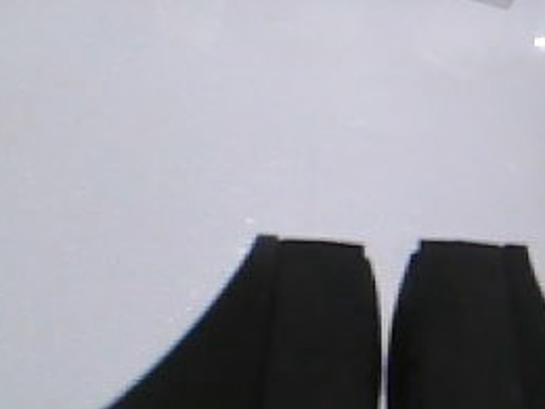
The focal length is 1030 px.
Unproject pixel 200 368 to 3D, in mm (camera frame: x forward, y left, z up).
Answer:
(92, 6, -14)

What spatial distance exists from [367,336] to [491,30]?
0.558 meters

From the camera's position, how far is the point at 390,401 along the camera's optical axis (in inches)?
4.06

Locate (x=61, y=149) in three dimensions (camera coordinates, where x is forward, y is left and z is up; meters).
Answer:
(0.567, 0.112, 0.030)

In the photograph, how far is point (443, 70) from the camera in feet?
1.976

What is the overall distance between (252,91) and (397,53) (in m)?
0.093

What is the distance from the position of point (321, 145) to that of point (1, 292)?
0.578 ft

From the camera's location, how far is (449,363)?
0.307ft

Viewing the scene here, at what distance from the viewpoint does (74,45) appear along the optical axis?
0.630m

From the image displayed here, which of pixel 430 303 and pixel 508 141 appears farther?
pixel 508 141

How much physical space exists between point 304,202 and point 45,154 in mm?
143

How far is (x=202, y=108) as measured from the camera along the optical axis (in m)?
0.586

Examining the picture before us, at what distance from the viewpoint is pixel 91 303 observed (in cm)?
49.5

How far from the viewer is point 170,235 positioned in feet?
1.706

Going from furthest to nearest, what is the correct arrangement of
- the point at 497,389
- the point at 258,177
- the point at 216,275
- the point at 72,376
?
the point at 258,177 > the point at 216,275 > the point at 72,376 > the point at 497,389

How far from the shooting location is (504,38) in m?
0.621

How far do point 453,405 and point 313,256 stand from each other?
0.028 metres

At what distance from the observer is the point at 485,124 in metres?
0.568

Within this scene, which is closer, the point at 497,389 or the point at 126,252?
the point at 497,389

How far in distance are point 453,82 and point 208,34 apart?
154 mm

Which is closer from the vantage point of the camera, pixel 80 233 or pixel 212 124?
pixel 80 233

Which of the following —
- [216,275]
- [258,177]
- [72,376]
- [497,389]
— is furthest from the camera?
[258,177]

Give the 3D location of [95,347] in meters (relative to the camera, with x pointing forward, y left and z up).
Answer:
(0.477, 0.077, -0.061)
